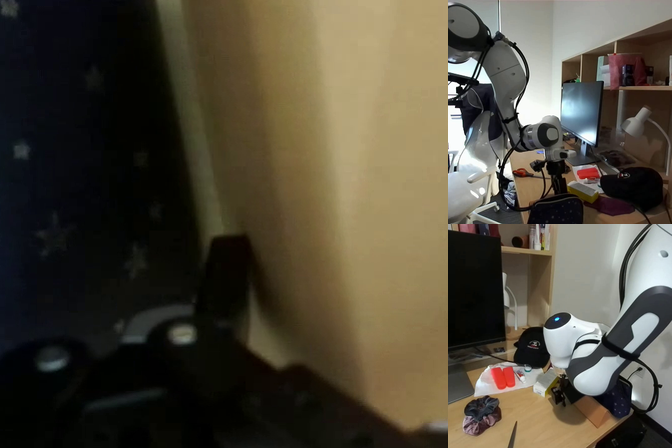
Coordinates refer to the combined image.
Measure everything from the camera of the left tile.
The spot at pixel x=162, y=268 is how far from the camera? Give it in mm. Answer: 186 millimeters.
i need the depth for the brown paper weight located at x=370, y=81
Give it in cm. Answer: 11.6 centimeters.
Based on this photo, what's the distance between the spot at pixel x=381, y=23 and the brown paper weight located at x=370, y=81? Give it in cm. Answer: 0.9 centimeters.
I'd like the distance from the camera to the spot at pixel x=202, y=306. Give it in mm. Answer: 128 millimeters.
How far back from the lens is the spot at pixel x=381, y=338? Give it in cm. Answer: 13.3 centimeters.
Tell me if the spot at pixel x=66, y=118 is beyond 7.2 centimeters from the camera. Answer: Yes.
